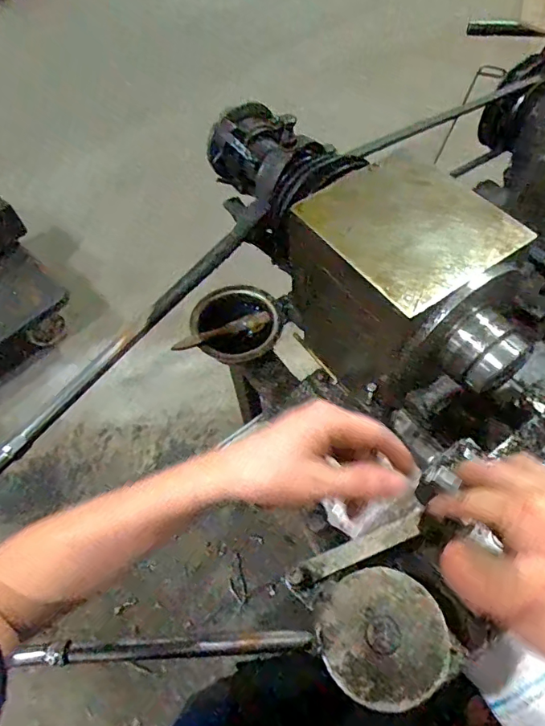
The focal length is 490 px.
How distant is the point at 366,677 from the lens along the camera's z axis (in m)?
0.38

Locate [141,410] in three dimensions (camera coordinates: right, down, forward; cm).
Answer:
(-43.2, 15.8, 161.2)

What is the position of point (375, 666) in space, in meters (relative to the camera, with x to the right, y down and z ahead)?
(0.080, 0.236, 0.379)

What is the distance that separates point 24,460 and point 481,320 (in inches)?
64.70

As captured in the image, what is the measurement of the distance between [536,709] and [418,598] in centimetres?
22.5

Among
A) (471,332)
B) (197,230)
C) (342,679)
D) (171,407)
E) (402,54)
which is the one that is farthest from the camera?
(171,407)

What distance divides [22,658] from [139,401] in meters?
1.23

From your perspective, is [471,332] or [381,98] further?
[381,98]

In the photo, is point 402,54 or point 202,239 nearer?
point 202,239

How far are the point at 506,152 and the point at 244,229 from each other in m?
0.42

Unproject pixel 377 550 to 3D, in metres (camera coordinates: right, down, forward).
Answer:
(0.090, 0.161, 0.420)

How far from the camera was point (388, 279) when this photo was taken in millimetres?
418

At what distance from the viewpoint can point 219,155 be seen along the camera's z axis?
0.66 meters

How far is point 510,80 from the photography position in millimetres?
673

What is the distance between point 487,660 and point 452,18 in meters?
1.02

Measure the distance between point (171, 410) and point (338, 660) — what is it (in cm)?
126.3

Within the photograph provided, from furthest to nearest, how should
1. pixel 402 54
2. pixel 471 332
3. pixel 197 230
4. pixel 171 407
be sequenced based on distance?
pixel 171 407 → pixel 402 54 → pixel 197 230 → pixel 471 332

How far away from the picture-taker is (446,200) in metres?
0.46

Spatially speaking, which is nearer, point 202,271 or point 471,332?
point 471,332

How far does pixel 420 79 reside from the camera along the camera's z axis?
3.099 feet

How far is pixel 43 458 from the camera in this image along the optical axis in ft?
5.36

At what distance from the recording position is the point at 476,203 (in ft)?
1.49

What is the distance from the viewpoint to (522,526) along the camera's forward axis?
0.786 feet
